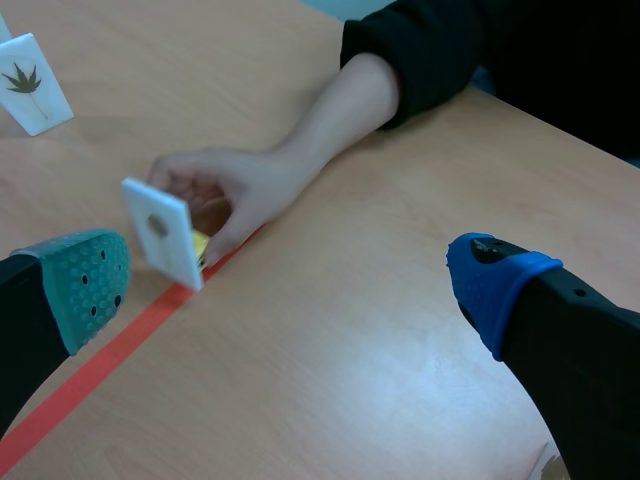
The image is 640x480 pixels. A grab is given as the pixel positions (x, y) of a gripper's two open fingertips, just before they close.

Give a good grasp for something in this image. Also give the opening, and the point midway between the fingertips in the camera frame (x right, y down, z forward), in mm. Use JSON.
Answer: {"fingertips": [[120, 194], [203, 245]], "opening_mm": 83, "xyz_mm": [-127, -15, 299]}

